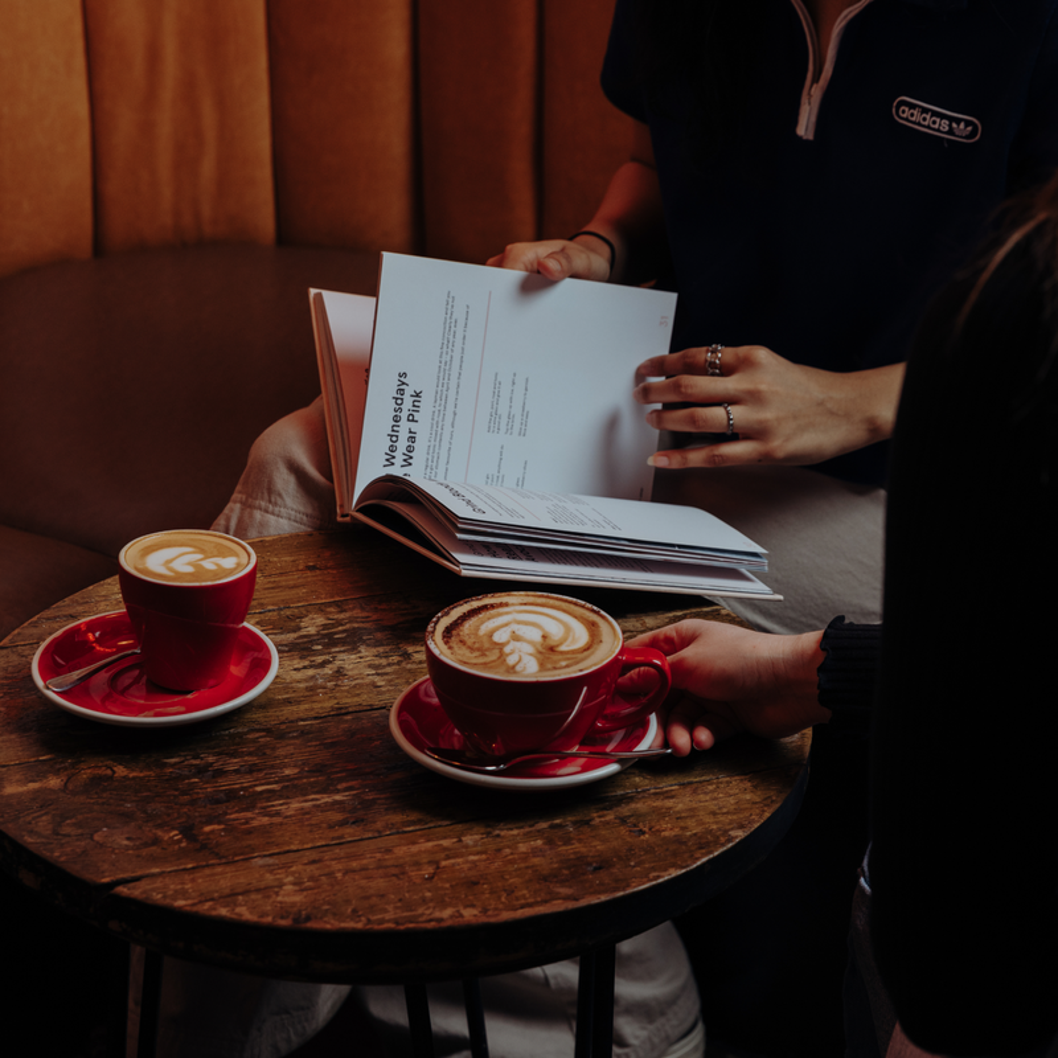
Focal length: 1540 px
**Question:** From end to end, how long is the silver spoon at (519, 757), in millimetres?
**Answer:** 127 millimetres or so.

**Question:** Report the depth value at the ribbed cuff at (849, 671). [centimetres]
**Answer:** Depth: 84.8 centimetres.

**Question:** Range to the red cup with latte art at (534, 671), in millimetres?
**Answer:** I'd estimate 784 millimetres.

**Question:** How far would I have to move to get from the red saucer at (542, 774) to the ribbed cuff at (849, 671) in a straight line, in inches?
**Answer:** I get 7.2 inches.

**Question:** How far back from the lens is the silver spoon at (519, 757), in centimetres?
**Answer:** Maybe 80.0 centimetres.

